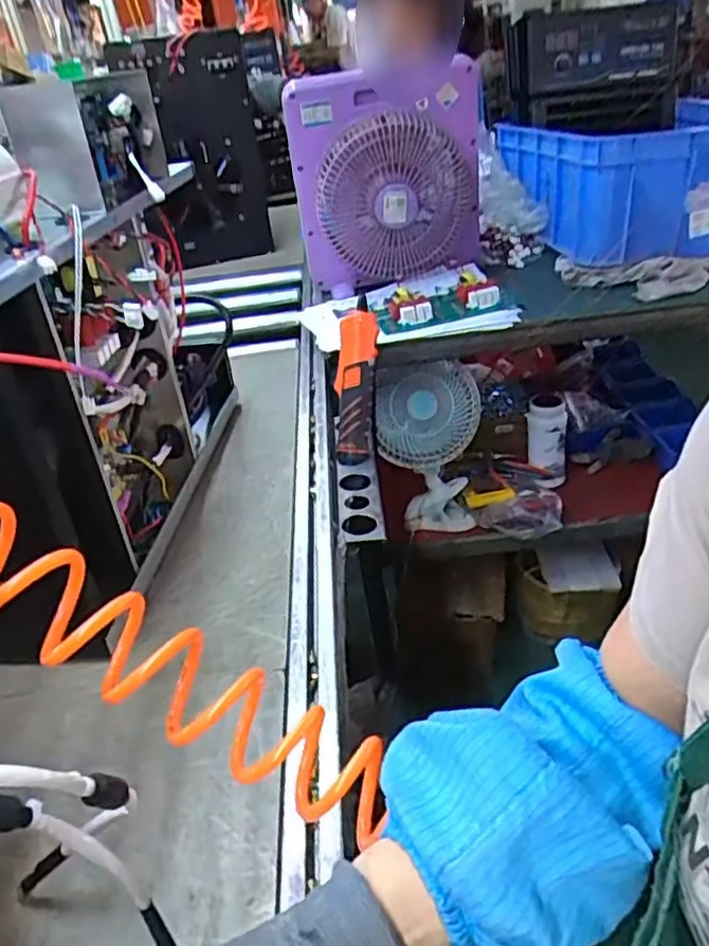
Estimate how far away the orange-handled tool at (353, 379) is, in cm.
89.2
